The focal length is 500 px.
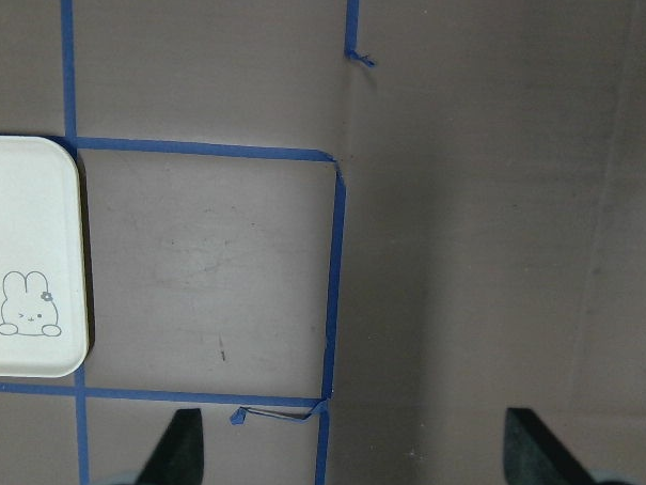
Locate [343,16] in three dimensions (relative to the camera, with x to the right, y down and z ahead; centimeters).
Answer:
(1.7, -19.0, 41.7)

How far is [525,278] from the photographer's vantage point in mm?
465

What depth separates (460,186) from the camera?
44.7 cm

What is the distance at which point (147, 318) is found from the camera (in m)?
0.47

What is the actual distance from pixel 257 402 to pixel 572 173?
0.36m

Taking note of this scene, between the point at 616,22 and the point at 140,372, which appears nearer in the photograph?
the point at 616,22

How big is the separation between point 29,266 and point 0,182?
8.0 centimetres

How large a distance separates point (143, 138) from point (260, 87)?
0.368 ft

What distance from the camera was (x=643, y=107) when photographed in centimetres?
43.6

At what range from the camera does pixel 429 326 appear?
47.3 centimetres

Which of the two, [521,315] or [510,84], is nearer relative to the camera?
[510,84]

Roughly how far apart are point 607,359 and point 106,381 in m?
0.49

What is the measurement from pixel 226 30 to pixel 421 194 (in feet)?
0.72

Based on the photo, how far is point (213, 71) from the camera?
42.4 centimetres

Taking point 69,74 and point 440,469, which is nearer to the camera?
point 69,74

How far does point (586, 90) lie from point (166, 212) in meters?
0.39

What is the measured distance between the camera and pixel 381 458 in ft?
1.65

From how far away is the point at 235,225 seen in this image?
0.45m

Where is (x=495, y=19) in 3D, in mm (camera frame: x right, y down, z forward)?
(146, -189, 419)

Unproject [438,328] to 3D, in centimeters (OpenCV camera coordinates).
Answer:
(11.0, 8.2, 47.4)

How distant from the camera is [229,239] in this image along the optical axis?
45.4 cm
